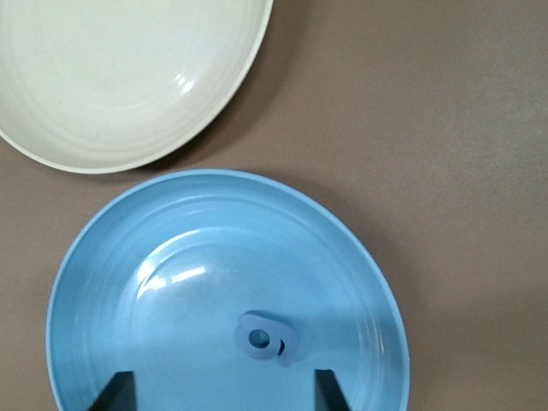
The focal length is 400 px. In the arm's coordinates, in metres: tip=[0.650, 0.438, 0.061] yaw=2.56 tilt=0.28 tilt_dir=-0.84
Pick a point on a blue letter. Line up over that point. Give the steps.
Blue letter: pixel (265, 337)
Spot straight below the gripper: (253, 348)
Offset right in the image ≈ 0.006 m
Offset up in the image ≈ 0.005 m
Image right, in the arm's axes = (cos(yaw), sin(yaw)) = (cos(2.56), sin(2.56)) = (-0.836, 0.549)
Image up, in the arm's axes = (-sin(yaw), cos(yaw)) = (-0.549, -0.836)
Move = offset right × image right + offset up × image up = 0.006 × (-0.836, 0.549) + 0.005 × (-0.549, -0.836) = (-0.008, -0.001) m
Goal = tip + move = (0.650, 0.438) + (-0.008, -0.001) = (0.642, 0.437) m
Length of the move = √((-0.008)² + (-0.001)²) = 0.008 m
Lined up already (within 0.02 m)? 0.008 < 0.02, so yes
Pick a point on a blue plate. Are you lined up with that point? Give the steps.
Blue plate: pixel (126, 300)
Spot straight below the gripper: (253, 348)
Offset right in the image ≈ -0.081 m
Offset up in the image ≈ 0.021 m
Image right, in the arm's axes = (cos(yaw), sin(yaw)) = (cos(2.56), sin(2.56)) = (-0.836, 0.549)
Image up, in the arm's axes = (-sin(yaw), cos(yaw)) = (-0.549, -0.836)
Move = offset right × image right + offset up × image up = -0.081 × (-0.836, 0.549) + 0.021 × (-0.549, -0.836) = (0.056, -0.062) m
Goal = tip + move = (0.650, 0.438) + (0.056, -0.062) = (0.706, 0.376) m
Length of the move = √(0.056² + (-0.062)²) = 0.084 m
Lined up (within 0.02 m)? 0.084 ≥ 0.02, so no
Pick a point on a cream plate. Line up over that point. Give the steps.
Cream plate: pixel (106, 65)
Spot straight below the gripper: (253, 348)
Offset right in the image ≈ -0.091 m
Offset up in the image ≈ 0.162 m
Image right, in the arm's axes = (cos(yaw), sin(yaw)) = (cos(2.56), sin(2.56)) = (-0.836, 0.549)
Image up, in the arm's axes = (-sin(yaw), cos(yaw)) = (-0.549, -0.836)
Move = offset right × image right + offset up × image up = -0.091 × (-0.836, 0.549) + 0.162 × (-0.549, -0.836) = (-0.013, -0.185) m
Goal = tip + move = (0.650, 0.438) + (-0.013, -0.185) = (0.637, 0.253) m
Length of the move = √((-0.013)² + (-0.185)²) = 0.185 m
Lined up already (within 0.02 m)? 0.185 ≥ 0.02, so no
